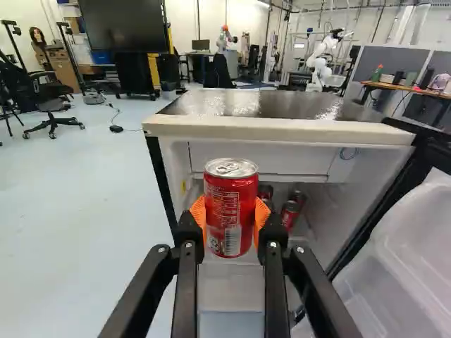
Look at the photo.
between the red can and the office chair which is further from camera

The office chair lies farther out.

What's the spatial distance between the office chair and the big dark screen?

That's roughly 215 centimeters.

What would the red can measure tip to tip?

I'd guess 10 centimeters.

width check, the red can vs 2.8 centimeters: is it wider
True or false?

true

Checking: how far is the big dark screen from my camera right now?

About 296 centimeters.

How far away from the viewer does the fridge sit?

26 centimeters from the camera.

